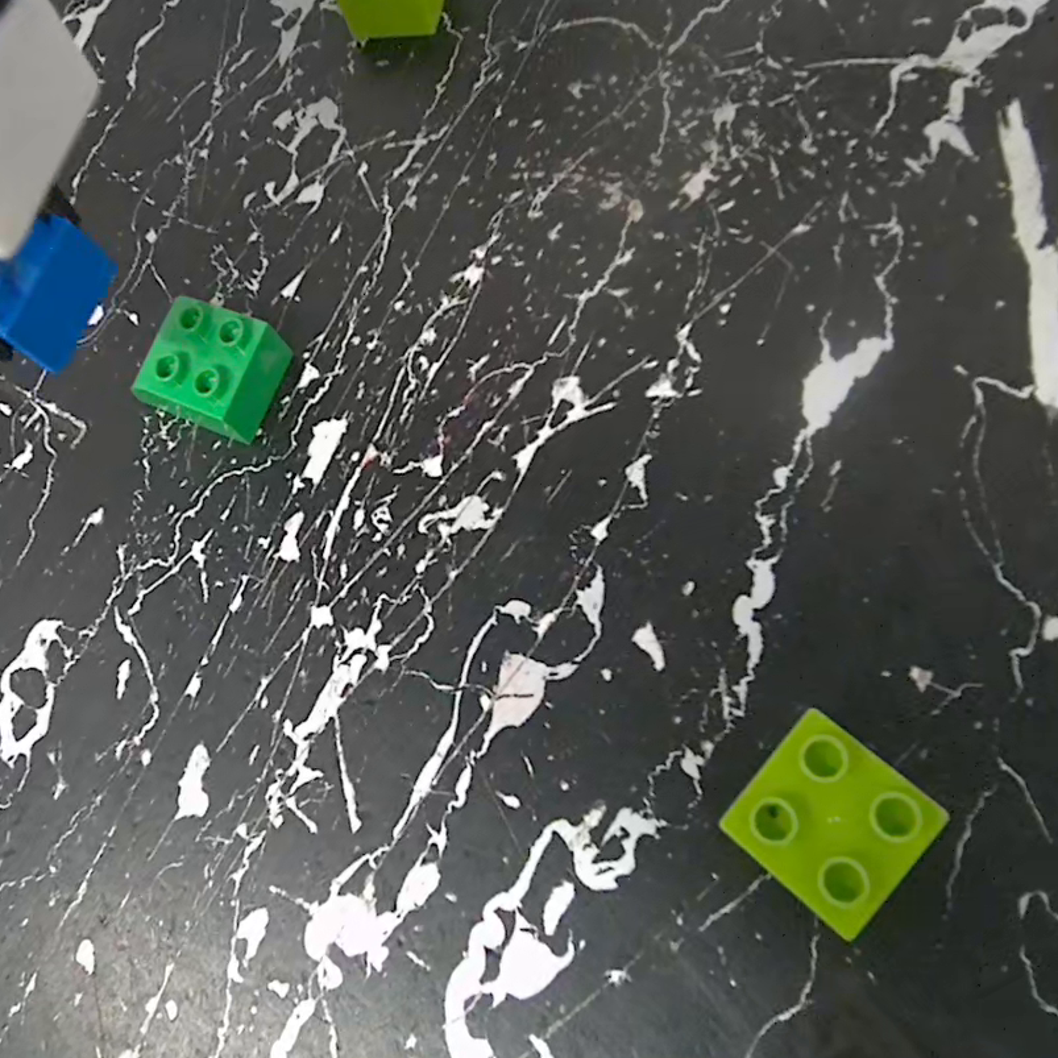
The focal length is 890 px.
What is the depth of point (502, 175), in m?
0.280
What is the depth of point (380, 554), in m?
0.258
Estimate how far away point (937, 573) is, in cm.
20.8
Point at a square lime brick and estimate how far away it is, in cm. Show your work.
Location: (834, 822)
Endpoints: (784, 883), (881, 761)
Size in pixels = sqrt((881 - 784)**2 + (883 - 761)**2) = 156 px
Actual size ~ 3.1 cm
Depth = focal length * actual size / size in pixels = 890 * 3.1 / 156 = 17.7 cm
